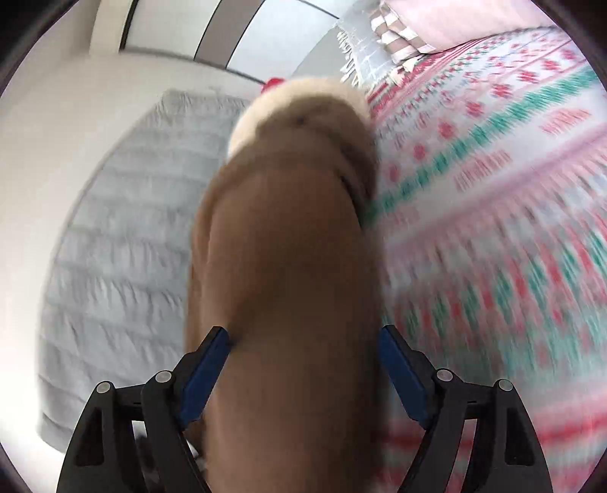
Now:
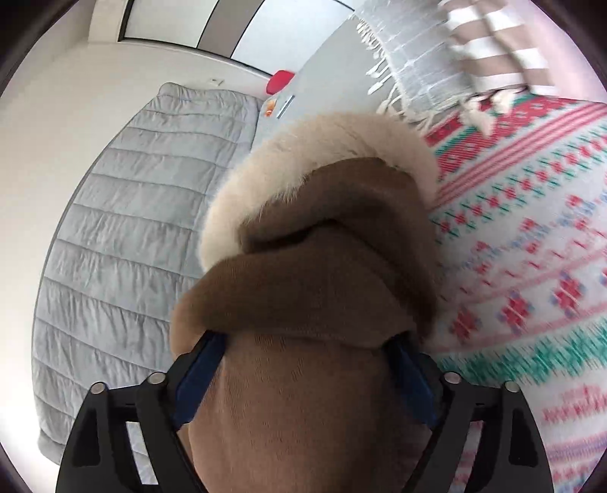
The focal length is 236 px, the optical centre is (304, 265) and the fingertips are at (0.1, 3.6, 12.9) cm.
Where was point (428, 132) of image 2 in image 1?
[370, 94]
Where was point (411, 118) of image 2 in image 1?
[362, 90]
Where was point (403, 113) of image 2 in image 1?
[358, 89]
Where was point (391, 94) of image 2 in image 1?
[353, 81]
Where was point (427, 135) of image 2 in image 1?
[369, 96]
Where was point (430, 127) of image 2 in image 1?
[372, 92]
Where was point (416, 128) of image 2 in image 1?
[364, 94]
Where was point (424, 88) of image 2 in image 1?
[372, 72]
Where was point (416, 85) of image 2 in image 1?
[368, 70]
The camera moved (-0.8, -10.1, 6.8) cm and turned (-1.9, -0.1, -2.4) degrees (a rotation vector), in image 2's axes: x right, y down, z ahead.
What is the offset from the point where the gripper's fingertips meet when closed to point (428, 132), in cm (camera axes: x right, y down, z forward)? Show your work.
Same point in image 1: (370, 94)
Lens distortion: large, but it mostly cancels out here
Corrected for the turn = (370, 94) rotated by (1.9, 0.1, 2.4) degrees = (380, 85)
Disparity in x = 380 − 428 = -48 px
Pixels from centre = 380 − 304 = 76 px
Depth = (focal length × move right − pixels from centre × move ahead) / disparity = (236 × (-0.8) − 76 × 6.8) / (-48) = (-188.8 − 516.8) / (-48) = -705.6 / (-48) = 14.7 cm
Right of the camera ≈ 9.9 cm
Down from the camera ≈ -10.6 cm
Offset = (right, down, depth) − fingertips = (9.9, -10.6, 14.7) − (0.1, 3.6, 12.9) = (9.8, -14.2, 1.8) cm
Between the fingers? no
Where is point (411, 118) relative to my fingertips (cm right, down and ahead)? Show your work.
Same point in image 1: (362, 90)
Lens distortion: large, but it mostly cancels out here
Corrected for the turn = (362, 90) rotated by (1.9, 0.1, 2.4) degrees = (372, 80)
Disparity in x = 372 − 411 = -39 px
Pixels from centre = 372 − 304 = 68 px
Depth = (focal length × move right − pixels from centre × move ahead) / disparity = (236 × (-0.8) − 68 × 6.8) / (-39) = (-188.8 − 462.4) / (-39) = -651.2 / (-39) = 16.7 cm
Right of the camera ≈ 9.6 cm
Down from the camera ≈ -13.3 cm
Offset = (right, down, depth) − fingertips = (9.6, -13.3, 16.7) − (0.1, 3.6, 12.9) = (9.5, -16.9, 3.8) cm
Between the fingers? no
